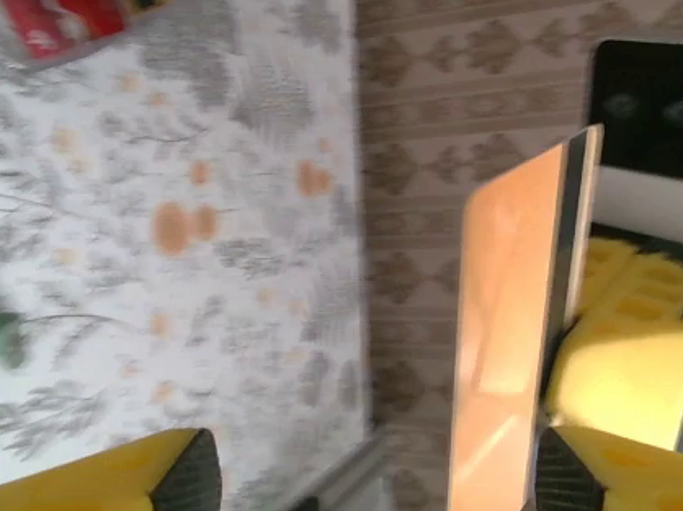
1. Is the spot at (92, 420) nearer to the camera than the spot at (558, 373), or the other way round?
The spot at (558, 373).
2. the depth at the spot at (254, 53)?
22.0 inches.
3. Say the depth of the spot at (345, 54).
29.2 inches.
